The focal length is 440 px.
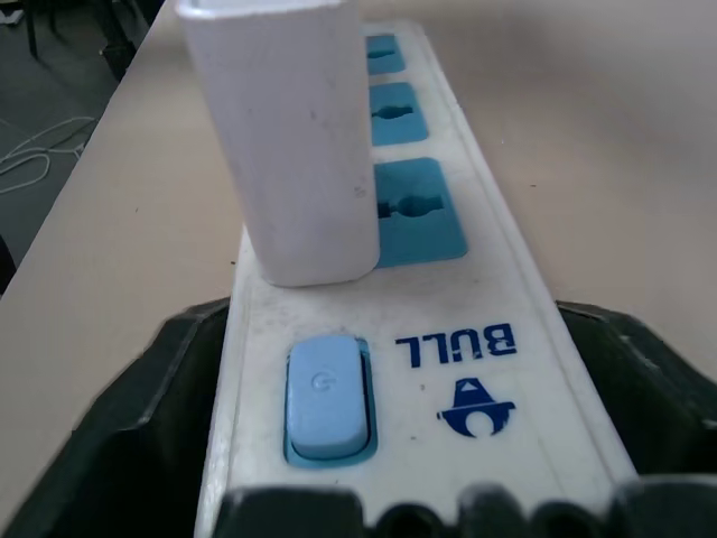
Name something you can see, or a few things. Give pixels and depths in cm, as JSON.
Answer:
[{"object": "blue rocker switch", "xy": [326, 399], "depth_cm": 6.4}]

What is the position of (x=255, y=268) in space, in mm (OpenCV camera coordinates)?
(-18, 0, 85)

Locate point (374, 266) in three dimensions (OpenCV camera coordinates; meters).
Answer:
(0.004, 0.000, 0.081)

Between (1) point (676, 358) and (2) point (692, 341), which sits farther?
(2) point (692, 341)

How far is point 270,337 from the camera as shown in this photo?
0.243 feet

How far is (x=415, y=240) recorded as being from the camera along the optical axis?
86 mm

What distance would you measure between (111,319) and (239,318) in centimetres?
7.1

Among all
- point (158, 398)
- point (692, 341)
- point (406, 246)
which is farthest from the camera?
point (692, 341)

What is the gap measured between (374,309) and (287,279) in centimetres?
1.7

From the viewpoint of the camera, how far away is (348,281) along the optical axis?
81 millimetres

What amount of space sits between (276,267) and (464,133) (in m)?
0.063

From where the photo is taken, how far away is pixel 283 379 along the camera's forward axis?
0.069 metres

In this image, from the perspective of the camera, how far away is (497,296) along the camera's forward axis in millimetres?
76

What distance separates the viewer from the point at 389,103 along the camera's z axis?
0.395 feet

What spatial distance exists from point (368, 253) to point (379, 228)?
0.039ft

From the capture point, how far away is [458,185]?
97 mm

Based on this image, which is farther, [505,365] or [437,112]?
[437,112]

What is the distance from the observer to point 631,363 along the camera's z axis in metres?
0.067
